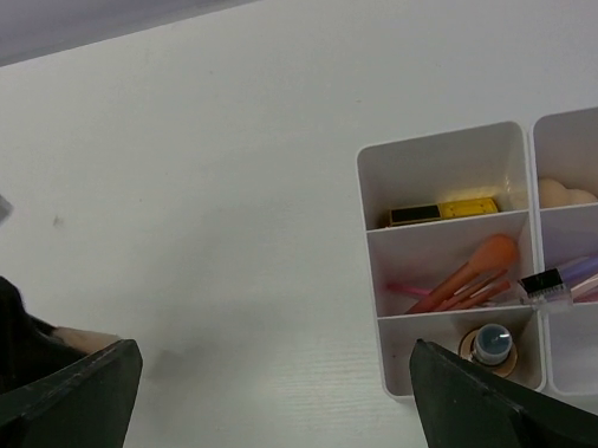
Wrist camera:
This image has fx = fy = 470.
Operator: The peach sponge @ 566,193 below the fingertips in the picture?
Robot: no
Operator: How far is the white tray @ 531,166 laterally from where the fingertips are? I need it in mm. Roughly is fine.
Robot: right 142
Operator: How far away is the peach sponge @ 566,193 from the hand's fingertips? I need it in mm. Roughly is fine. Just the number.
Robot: 251
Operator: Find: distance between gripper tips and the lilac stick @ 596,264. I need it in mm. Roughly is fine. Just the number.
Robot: 266
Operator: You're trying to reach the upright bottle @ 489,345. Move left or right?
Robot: right
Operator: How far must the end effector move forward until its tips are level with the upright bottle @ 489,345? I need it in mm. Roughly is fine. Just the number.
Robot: 61
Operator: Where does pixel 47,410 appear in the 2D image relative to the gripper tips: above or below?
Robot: below
